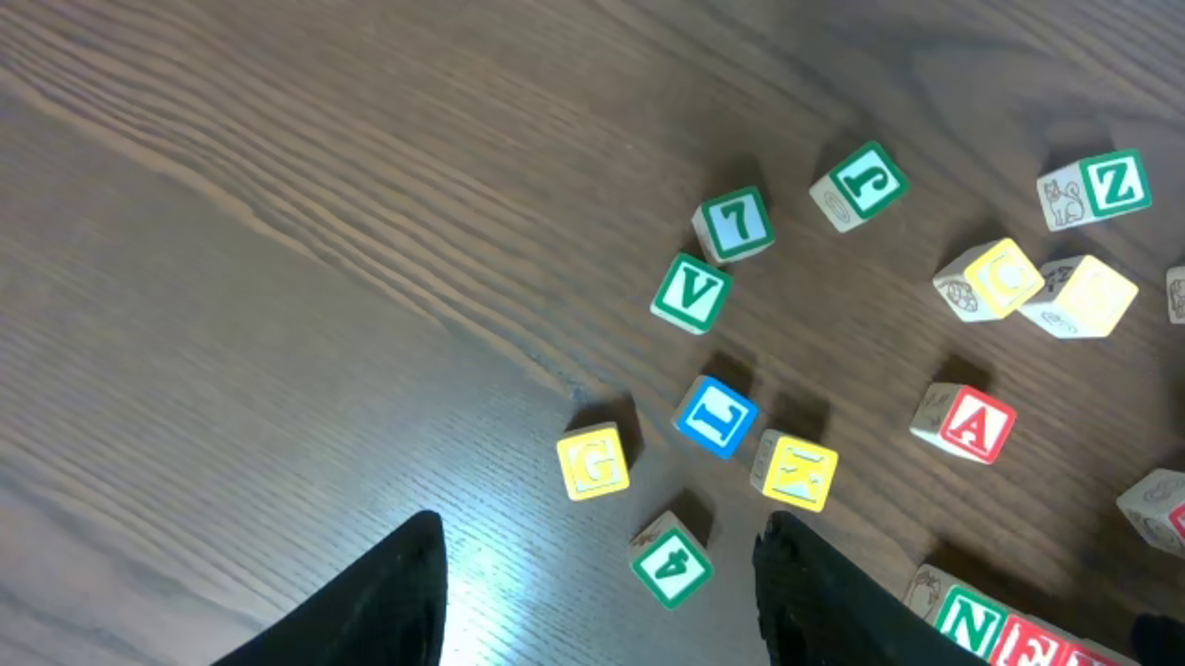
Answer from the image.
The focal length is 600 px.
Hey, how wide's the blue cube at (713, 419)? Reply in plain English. Best guess: 3.4 cm.
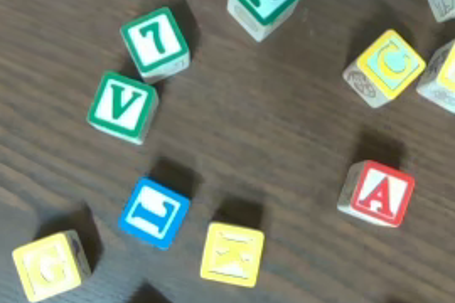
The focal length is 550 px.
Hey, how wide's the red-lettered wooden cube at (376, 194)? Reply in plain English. Best guess: 3.4 cm.
